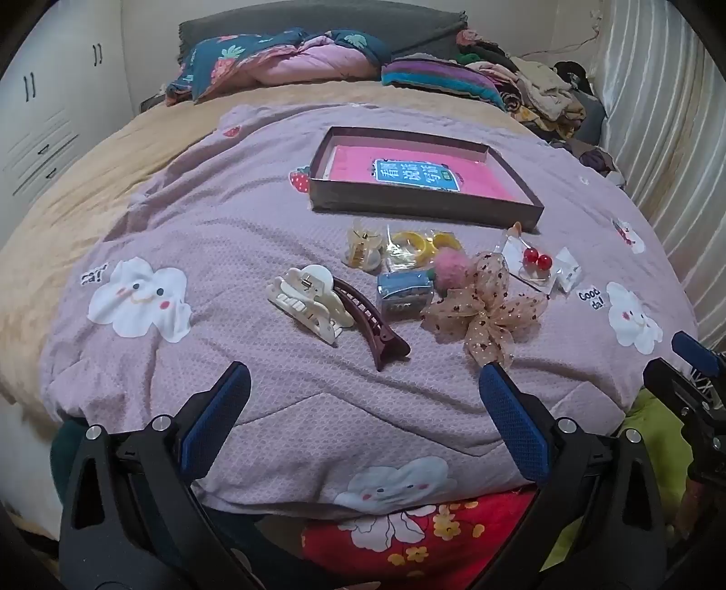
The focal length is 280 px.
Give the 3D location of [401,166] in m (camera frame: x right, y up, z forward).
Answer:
(0.061, 0.193, 0.407)

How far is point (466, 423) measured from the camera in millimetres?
181

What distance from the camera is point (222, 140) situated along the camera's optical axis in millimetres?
424

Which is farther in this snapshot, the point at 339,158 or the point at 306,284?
the point at 339,158

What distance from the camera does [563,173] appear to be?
0.51 metres

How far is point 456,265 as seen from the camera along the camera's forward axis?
0.760ft

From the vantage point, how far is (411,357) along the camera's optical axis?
20.3cm

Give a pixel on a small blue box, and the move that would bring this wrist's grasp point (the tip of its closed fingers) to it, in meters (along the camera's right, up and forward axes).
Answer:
[404,291], offset (0.033, 0.034, 0.085)

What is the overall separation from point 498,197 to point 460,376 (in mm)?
305

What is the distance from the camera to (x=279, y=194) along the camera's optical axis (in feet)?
1.10

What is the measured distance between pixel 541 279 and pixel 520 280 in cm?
2.6

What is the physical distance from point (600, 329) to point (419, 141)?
42.3 cm

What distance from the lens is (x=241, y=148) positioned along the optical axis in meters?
0.40

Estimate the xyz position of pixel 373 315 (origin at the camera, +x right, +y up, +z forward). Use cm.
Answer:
(0.8, -1.9, 20.3)

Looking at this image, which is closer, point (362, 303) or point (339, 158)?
point (362, 303)

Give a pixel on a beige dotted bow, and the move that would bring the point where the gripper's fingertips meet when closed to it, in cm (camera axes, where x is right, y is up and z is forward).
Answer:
(488, 307), offset (10.6, 2.0, 8.8)

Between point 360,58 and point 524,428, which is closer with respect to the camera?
point 524,428

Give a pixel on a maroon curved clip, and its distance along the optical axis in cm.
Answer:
(372, 325), 20.0 cm

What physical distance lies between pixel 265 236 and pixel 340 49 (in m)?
1.30

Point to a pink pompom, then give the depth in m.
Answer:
[452, 270], 0.231 m

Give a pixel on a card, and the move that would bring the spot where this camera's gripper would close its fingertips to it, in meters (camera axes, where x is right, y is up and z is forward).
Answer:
(538, 263), offset (0.187, 0.062, 0.123)

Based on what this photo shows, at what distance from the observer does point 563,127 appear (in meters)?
1.30

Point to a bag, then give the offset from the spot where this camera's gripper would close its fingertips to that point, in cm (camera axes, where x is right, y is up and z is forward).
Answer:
[422,245], offset (6.0, 7.8, 14.2)
